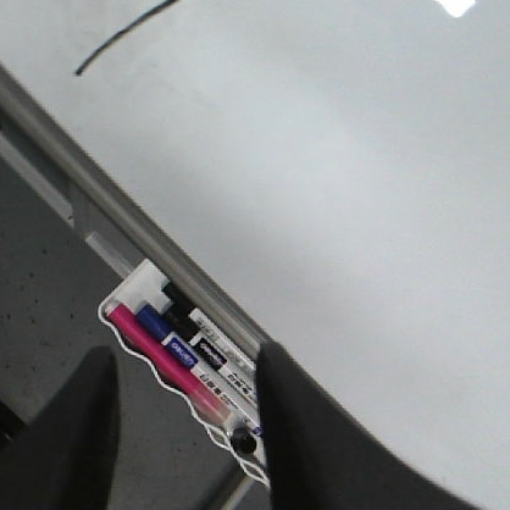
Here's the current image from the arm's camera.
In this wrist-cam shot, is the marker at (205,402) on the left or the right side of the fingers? right
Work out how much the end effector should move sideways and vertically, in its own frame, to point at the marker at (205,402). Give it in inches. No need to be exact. 1in right, 9in down
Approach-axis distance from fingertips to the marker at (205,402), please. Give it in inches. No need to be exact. 12in
